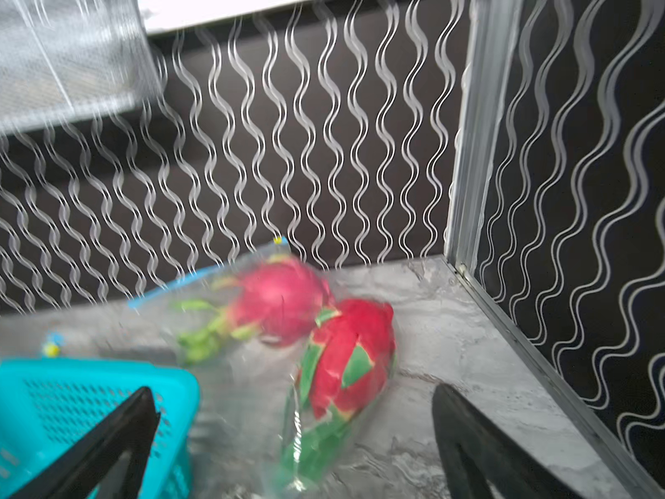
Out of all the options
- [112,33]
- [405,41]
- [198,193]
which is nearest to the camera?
[112,33]

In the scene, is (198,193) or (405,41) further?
(198,193)

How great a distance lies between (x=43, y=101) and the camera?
26.2cm

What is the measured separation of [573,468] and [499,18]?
47.2 cm

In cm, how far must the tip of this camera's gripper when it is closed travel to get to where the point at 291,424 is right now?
20.6

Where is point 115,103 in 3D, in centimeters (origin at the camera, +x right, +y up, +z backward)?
(-23.8, 14.9, -27.6)

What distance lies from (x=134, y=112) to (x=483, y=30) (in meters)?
0.514

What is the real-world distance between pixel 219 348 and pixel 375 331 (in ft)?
0.650

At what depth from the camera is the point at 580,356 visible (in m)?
0.338

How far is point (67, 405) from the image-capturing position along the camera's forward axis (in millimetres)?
268

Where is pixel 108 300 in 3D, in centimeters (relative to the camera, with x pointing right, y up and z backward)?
(-46.8, -9.9, -52.8)

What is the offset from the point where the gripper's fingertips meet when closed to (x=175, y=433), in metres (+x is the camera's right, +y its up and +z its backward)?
(-0.112, -0.086, -0.112)

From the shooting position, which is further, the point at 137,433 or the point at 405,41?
the point at 405,41

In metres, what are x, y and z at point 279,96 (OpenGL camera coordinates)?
(-0.081, 0.215, -0.412)

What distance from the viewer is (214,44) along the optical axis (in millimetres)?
371

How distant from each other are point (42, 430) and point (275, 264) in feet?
1.049

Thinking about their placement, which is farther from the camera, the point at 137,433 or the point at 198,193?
the point at 198,193

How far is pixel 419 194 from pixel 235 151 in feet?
1.054

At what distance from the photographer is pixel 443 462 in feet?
0.317

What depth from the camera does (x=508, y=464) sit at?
0.229 ft

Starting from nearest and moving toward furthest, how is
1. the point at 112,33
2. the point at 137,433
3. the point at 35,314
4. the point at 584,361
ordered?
the point at 137,433 < the point at 112,33 < the point at 584,361 < the point at 35,314

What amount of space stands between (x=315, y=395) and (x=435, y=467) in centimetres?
13.0

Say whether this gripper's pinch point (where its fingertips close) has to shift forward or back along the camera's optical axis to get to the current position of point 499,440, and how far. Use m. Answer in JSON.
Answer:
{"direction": "back", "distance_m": 0.020}

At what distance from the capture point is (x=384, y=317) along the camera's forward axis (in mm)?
357

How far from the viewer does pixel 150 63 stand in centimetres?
31.5

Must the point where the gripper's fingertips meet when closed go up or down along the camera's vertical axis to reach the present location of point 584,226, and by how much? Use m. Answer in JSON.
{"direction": "up", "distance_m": 0.071}

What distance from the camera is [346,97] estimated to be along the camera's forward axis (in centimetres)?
42.4
